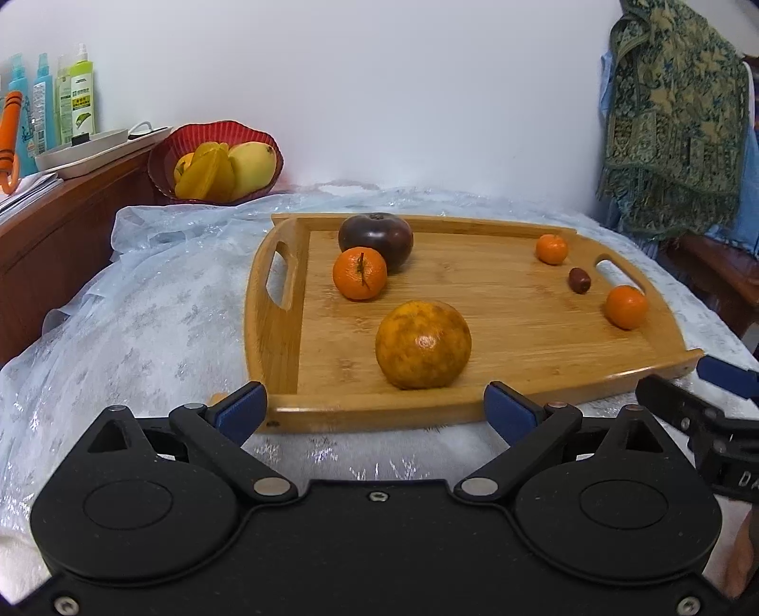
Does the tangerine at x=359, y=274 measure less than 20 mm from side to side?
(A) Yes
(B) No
(B) No
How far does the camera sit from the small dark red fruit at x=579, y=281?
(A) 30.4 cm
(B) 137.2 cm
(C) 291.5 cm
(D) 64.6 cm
(A) 30.4 cm
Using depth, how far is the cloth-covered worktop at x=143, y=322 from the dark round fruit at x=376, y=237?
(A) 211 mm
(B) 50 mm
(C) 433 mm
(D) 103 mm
(A) 211 mm
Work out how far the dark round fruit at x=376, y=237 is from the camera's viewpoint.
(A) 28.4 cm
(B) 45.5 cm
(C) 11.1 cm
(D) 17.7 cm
(A) 28.4 cm
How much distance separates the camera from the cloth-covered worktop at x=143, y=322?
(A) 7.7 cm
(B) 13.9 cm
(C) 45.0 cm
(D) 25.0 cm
(D) 25.0 cm
